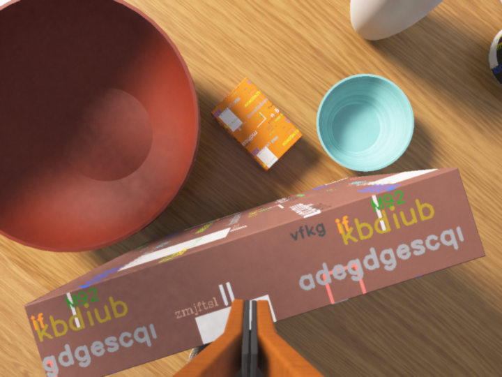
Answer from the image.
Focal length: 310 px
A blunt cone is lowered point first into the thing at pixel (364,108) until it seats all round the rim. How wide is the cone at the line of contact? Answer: approx. 10 cm
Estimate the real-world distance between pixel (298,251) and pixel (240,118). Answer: approx. 21 cm
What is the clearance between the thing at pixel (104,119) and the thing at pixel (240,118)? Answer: approx. 2 cm
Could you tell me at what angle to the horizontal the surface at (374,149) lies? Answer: approx. 49°
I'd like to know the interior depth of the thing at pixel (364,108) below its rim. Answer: approx. 3 cm
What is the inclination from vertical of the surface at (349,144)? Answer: approx. 90°
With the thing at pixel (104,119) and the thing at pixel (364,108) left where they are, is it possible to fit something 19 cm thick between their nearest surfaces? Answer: nope
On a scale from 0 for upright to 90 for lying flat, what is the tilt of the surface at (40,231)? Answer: approx. 20°
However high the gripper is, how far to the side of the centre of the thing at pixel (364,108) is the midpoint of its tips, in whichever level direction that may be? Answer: approx. 18 cm
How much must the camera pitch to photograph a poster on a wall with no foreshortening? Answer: approx. 89°
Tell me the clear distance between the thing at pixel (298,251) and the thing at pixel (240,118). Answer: approx. 4 cm
